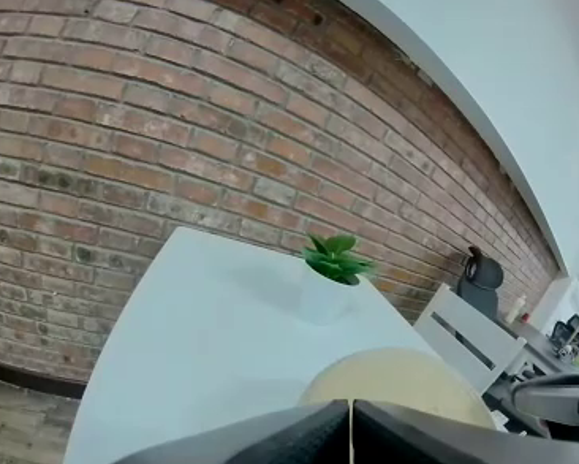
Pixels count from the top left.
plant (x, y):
334,260
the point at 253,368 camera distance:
0.276 m
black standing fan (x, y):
black standing fan not found
